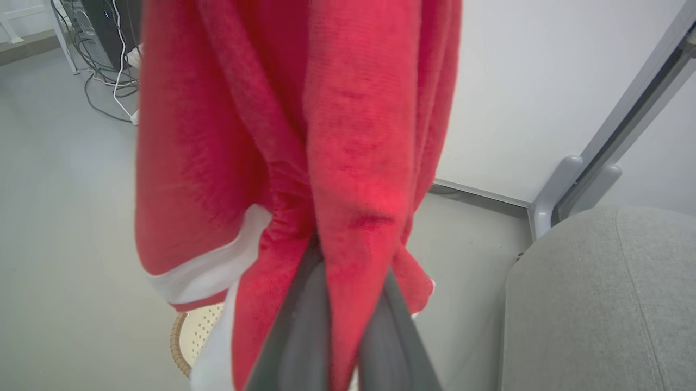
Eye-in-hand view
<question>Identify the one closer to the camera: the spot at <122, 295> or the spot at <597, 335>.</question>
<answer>the spot at <597, 335></answer>
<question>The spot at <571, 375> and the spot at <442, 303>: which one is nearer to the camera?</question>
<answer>the spot at <571, 375></answer>
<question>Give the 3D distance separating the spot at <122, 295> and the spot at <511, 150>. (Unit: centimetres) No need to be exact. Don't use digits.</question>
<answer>ninety-four centimetres</answer>
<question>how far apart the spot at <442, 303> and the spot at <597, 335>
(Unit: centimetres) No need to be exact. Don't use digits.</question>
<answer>thirty-five centimetres</answer>
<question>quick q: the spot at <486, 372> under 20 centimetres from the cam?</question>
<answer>no</answer>
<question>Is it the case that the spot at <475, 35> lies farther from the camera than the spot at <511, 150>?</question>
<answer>no</answer>
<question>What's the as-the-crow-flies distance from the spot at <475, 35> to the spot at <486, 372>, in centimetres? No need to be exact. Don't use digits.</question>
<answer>sixty-four centimetres</answer>
